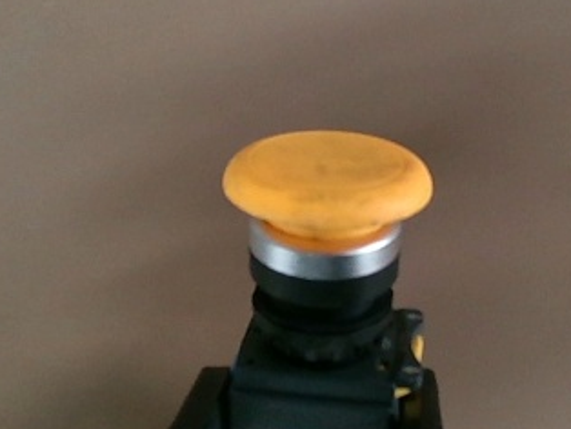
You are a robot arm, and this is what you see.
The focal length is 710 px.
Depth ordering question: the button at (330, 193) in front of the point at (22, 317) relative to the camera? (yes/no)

Yes

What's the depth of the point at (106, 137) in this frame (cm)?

50.9 centimetres

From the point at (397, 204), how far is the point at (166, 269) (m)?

0.430 metres

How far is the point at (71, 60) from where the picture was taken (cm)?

49.2 centimetres

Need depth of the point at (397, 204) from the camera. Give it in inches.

5.0 inches

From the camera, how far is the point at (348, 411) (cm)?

13.7 centimetres

